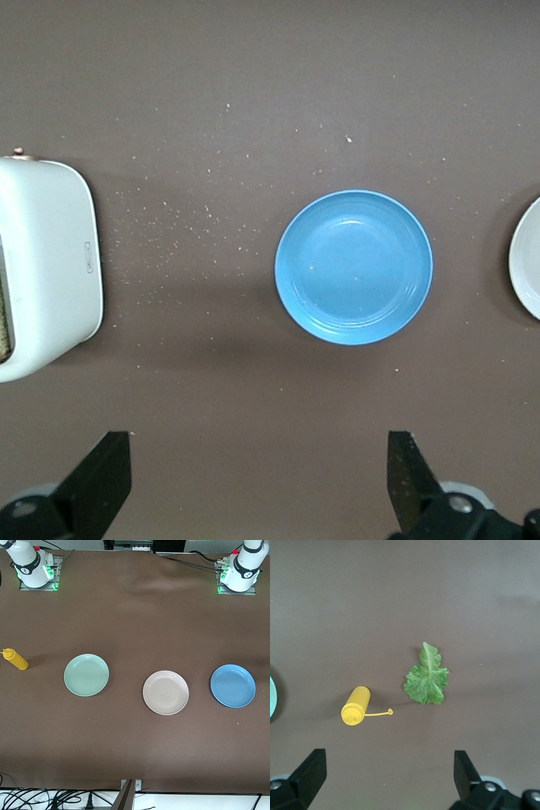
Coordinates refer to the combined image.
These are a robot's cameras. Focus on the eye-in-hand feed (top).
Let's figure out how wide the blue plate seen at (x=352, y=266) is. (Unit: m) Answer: 0.200
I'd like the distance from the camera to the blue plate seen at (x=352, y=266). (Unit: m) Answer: 0.564
